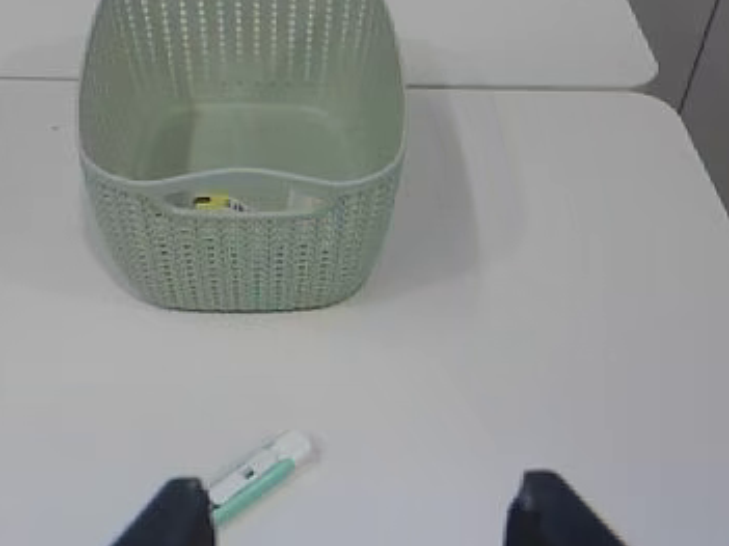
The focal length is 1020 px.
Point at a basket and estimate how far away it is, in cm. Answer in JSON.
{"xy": [244, 111], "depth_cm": 62.7}
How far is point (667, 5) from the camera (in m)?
1.32
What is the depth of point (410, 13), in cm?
72.7
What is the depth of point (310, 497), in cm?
43.2
